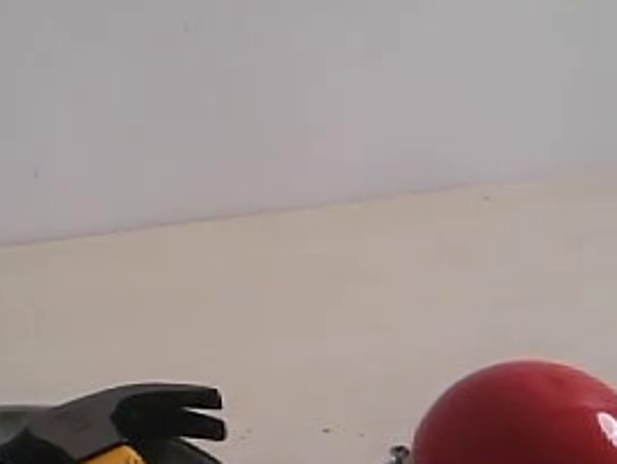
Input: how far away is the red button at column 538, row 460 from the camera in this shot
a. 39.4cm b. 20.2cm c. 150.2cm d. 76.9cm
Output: a
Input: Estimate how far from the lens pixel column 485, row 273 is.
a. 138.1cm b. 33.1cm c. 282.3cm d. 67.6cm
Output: d
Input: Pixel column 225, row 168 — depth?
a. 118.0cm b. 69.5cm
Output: b
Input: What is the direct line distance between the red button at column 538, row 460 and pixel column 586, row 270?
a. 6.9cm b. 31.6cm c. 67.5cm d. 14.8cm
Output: b
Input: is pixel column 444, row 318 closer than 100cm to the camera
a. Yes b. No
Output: a
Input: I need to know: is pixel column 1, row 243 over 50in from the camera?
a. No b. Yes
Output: a
